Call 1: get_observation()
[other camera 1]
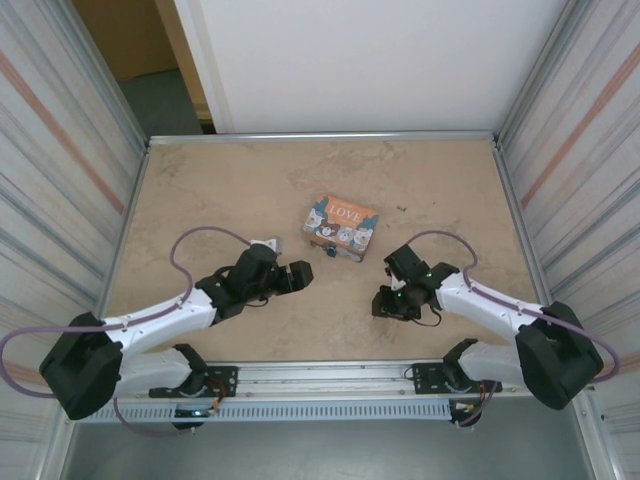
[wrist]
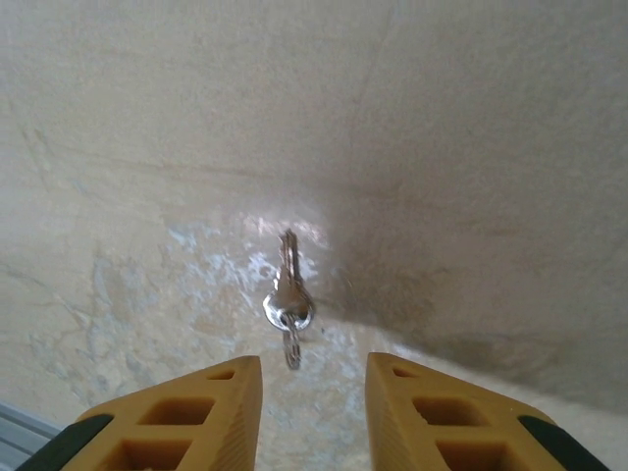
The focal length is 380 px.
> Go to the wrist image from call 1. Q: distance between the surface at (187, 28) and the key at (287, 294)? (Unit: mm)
71
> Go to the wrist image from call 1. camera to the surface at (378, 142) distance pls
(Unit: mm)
82
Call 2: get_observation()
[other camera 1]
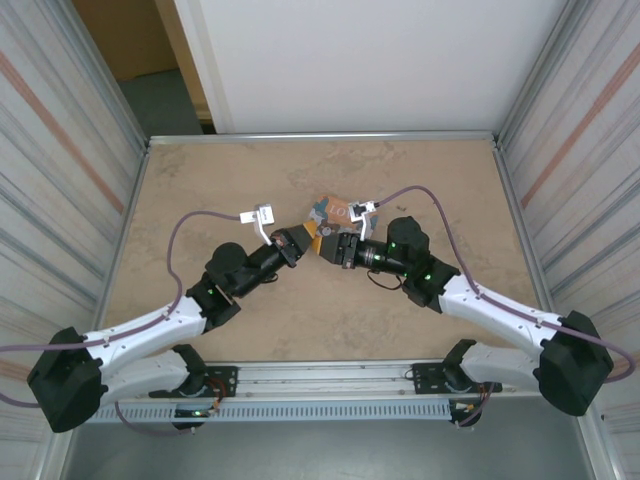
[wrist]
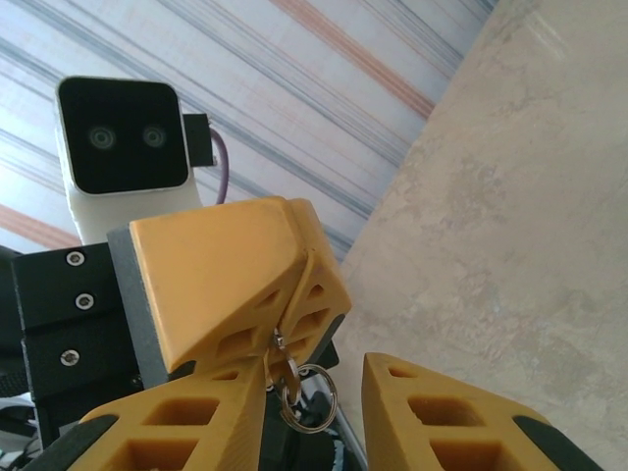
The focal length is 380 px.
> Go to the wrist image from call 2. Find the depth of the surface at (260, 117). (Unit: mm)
648
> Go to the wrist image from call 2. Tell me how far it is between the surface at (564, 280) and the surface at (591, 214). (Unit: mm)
63
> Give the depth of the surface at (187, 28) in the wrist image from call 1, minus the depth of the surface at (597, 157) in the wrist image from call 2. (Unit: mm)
-264
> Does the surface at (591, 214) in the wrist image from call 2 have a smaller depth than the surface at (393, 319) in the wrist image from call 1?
no
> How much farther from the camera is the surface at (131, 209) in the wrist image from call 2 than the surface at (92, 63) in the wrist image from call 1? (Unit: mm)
33
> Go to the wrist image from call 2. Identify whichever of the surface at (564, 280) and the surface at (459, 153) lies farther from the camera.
surface at (459, 153)
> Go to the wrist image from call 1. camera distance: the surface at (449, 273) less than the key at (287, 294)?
yes
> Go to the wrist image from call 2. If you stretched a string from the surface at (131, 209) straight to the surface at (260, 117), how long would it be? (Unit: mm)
547
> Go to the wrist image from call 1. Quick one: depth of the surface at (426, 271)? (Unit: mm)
90
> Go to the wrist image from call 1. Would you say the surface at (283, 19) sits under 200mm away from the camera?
yes
